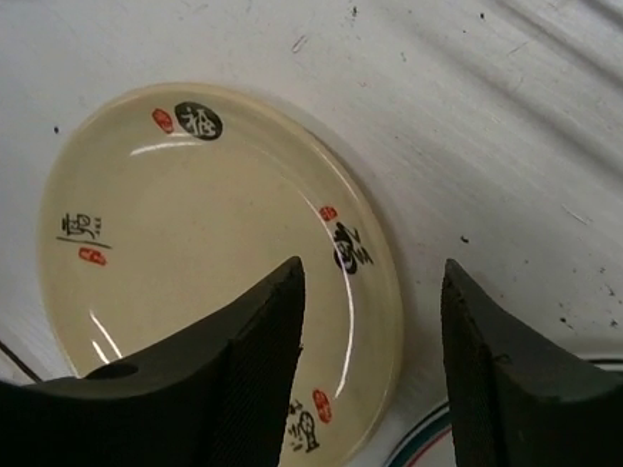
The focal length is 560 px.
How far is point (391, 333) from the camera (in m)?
0.184
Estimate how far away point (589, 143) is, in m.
0.159
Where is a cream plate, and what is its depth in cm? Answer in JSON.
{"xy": [187, 188], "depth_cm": 20.7}
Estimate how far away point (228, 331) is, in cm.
9.4
